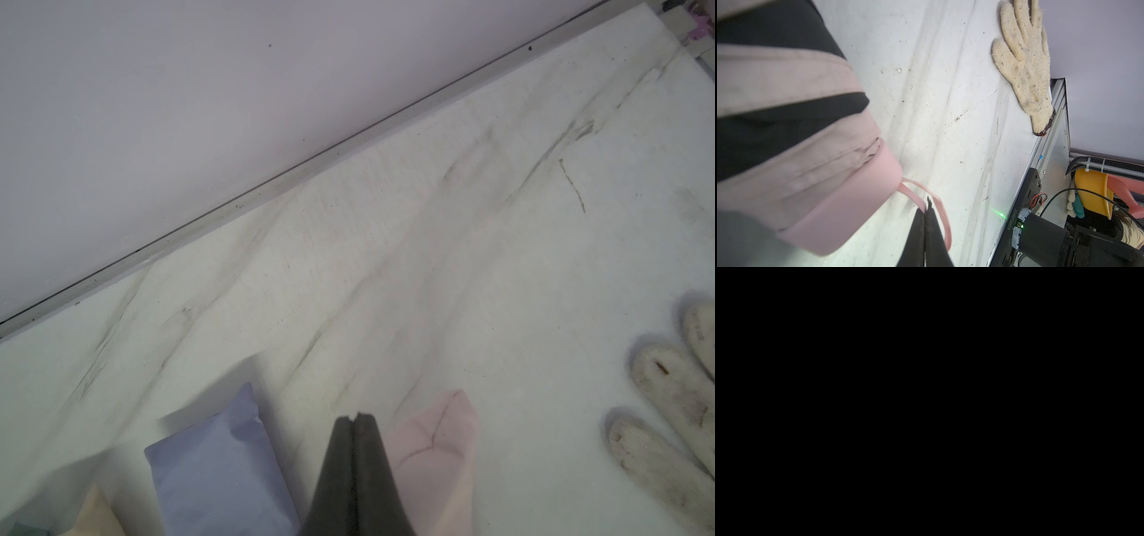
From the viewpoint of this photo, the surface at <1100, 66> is 29 centimeters away.
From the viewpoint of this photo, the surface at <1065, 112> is 40 centimeters away.
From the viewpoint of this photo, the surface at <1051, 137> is 33 centimeters away.
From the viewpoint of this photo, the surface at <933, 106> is 12 centimeters away.
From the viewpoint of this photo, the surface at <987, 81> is 16 centimeters away.
